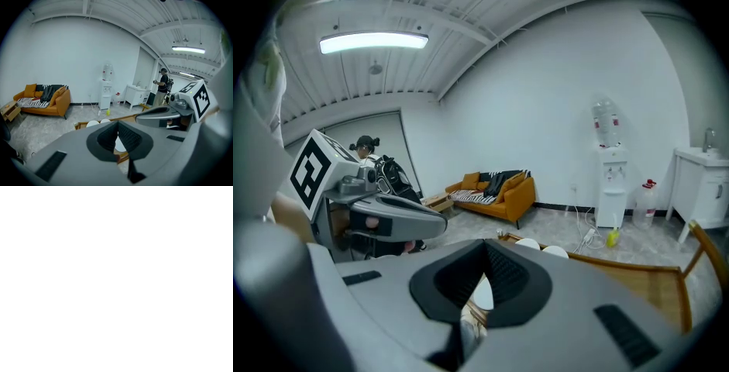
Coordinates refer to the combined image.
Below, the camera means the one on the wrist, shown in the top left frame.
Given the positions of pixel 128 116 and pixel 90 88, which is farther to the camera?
pixel 90 88

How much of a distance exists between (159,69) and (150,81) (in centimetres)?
124.6

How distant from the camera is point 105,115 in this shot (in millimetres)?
1436

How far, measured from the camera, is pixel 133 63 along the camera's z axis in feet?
6.022

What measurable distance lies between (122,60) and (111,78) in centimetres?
70.7

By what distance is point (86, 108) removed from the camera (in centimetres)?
148.8

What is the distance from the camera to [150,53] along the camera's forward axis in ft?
6.988

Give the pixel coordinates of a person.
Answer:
(160, 90)

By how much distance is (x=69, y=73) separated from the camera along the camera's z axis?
3.690 ft

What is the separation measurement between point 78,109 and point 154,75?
12.527 feet

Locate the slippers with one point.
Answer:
(104, 120)

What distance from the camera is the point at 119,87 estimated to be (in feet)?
6.343

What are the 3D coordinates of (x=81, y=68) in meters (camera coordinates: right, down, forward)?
(-0.932, -0.676, 1.232)

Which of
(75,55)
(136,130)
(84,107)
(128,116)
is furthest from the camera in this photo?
(84,107)

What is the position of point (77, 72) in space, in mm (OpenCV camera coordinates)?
(-1043, -562, 1226)

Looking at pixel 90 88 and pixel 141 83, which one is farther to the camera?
pixel 141 83

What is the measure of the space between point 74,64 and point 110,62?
1.025 metres

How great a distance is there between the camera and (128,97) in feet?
6.722

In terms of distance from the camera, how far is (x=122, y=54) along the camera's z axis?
5.070 ft
